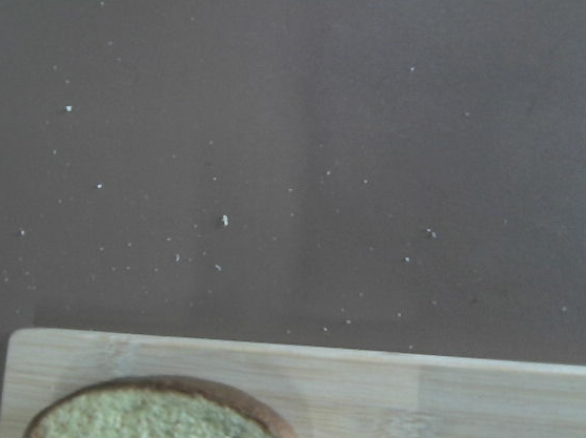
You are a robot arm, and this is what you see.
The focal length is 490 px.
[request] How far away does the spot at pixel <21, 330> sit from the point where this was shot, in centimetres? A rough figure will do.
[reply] 21
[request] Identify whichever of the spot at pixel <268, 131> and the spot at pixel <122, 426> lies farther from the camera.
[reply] spot at pixel <268, 131>
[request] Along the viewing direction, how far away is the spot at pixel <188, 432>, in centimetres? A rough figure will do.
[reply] 17
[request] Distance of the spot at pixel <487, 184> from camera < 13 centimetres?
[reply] no
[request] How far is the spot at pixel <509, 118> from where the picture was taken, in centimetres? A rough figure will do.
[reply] 19
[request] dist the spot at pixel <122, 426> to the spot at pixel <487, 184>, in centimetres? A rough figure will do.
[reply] 16
